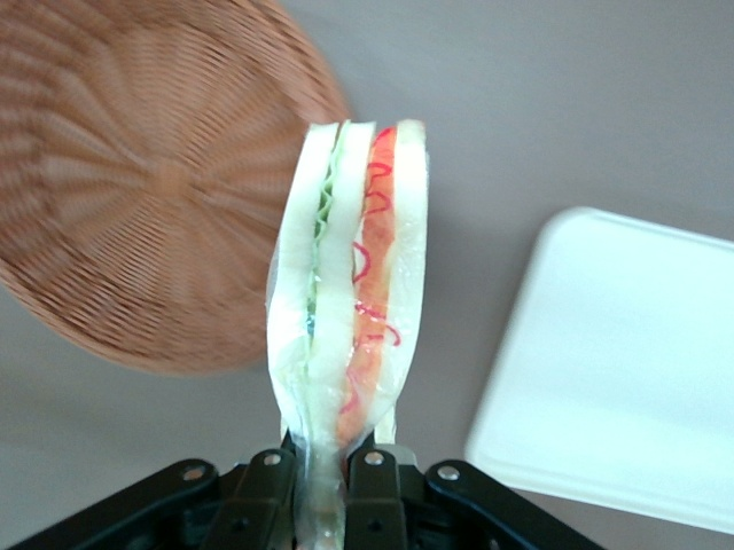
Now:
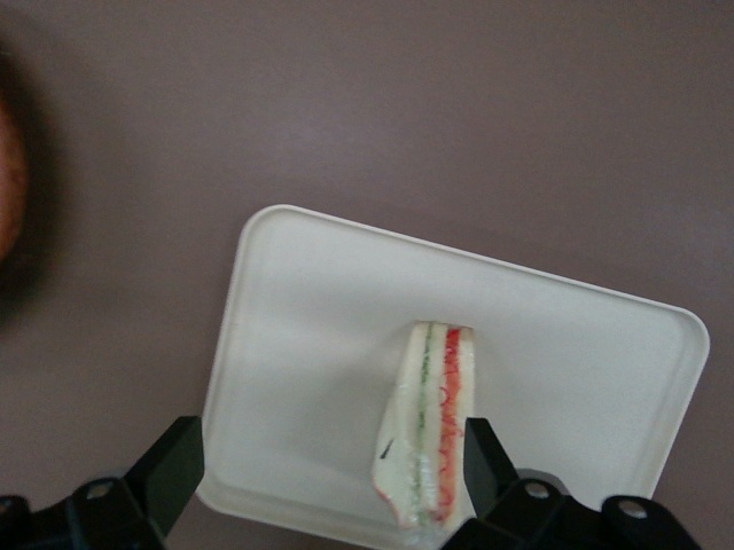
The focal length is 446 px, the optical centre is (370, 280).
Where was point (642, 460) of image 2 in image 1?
out of view
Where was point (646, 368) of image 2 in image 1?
out of view
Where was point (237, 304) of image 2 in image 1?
[524, 300]
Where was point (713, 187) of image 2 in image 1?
out of view
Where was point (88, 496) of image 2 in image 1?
on the gripper
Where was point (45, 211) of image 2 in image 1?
hidden
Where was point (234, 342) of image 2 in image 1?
[516, 335]
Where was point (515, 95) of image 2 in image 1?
out of view
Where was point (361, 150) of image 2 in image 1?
[669, 149]
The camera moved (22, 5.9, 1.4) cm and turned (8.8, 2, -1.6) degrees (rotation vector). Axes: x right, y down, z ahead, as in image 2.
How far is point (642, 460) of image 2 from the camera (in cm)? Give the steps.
Match in image 1: out of view, so can't triangulate
Depth by eye ≈ 36.9 cm
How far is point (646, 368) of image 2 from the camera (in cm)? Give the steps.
Match in image 1: out of view, so can't triangulate
Depth by eye ≈ 35.6 cm
